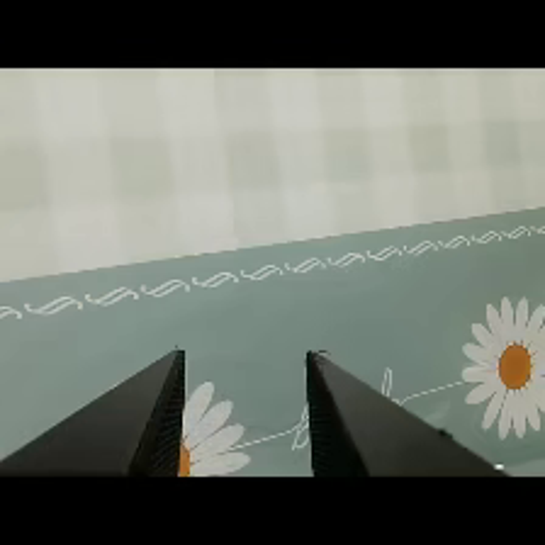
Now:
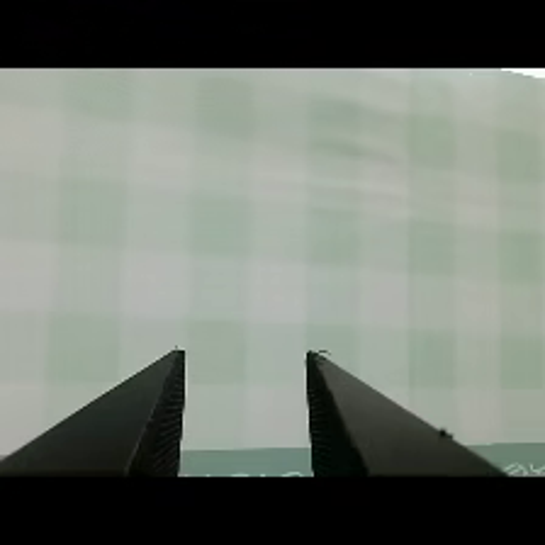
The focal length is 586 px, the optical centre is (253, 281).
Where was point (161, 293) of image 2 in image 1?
out of view
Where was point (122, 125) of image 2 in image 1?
out of view
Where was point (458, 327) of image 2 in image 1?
[277, 125]
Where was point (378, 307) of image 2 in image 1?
[186, 113]
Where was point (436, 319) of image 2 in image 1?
[252, 119]
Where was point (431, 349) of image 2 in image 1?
[251, 150]
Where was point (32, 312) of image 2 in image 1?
out of view
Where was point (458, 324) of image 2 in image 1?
[277, 122]
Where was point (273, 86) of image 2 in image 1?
out of view
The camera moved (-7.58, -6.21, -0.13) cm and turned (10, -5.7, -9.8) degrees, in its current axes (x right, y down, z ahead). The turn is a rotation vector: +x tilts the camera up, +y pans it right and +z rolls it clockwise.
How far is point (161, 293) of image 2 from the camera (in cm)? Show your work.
In image 1: out of view, so can't triangulate
Depth by eye ≈ 34.6 cm
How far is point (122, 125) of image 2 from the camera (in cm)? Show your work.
In image 1: out of view, so can't triangulate
Depth by eye ≈ 34.7 cm
